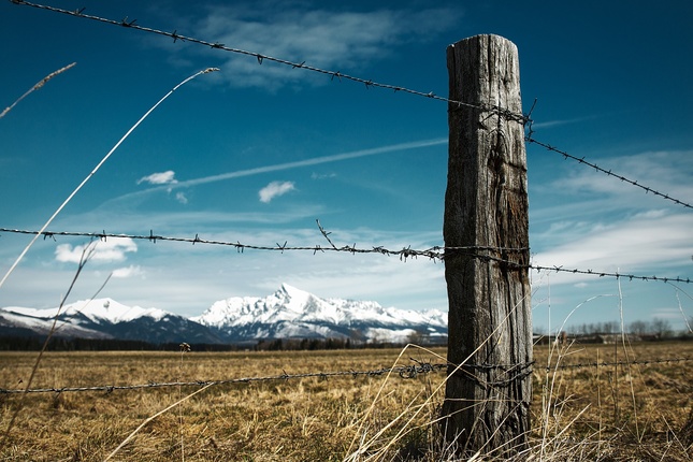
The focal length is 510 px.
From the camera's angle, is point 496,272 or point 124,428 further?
point 124,428

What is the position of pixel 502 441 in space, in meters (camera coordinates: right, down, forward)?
(0.88, 1.19, 2.87)

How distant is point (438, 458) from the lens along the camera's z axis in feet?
9.11

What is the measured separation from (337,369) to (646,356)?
69.5ft

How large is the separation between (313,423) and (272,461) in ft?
5.11

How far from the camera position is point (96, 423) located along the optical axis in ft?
18.4

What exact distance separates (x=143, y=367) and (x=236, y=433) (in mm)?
24808

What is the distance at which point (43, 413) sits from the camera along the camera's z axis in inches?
349

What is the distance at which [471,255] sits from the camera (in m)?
2.90

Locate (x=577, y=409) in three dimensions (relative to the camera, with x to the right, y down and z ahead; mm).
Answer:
(2750, 2130, 6047)

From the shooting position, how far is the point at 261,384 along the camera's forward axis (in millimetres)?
12625

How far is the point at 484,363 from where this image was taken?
286 centimetres

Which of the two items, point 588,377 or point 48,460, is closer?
point 48,460

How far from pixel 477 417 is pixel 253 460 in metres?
1.64

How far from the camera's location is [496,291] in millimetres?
2906

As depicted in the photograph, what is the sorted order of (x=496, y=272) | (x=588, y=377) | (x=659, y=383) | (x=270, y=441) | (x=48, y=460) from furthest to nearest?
(x=588, y=377) > (x=659, y=383) > (x=270, y=441) > (x=48, y=460) > (x=496, y=272)

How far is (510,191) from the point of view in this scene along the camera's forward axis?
10.1 feet

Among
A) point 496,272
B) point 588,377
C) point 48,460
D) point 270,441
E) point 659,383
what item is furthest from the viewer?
point 588,377

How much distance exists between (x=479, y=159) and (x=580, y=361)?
23.1 metres

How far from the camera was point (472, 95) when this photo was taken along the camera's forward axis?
121 inches

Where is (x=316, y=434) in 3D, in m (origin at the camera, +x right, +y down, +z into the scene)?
(-0.27, 1.82, 4.54)

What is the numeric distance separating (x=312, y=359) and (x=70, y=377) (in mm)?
21168

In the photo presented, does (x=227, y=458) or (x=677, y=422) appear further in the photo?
(x=677, y=422)
